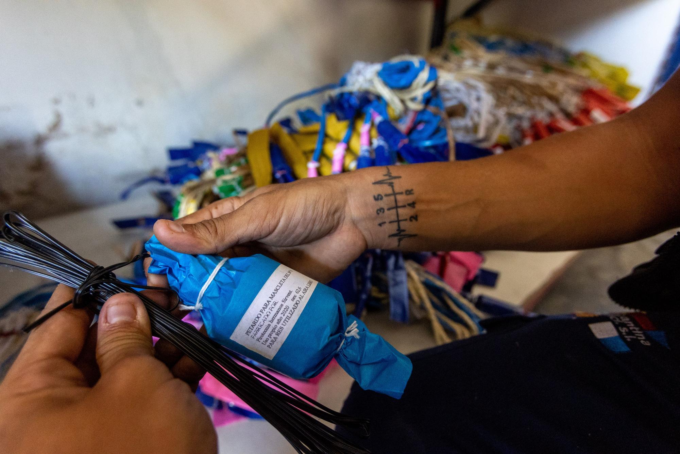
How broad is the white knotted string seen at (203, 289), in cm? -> 0.3 cm
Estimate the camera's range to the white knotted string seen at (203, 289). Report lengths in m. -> 0.269 m
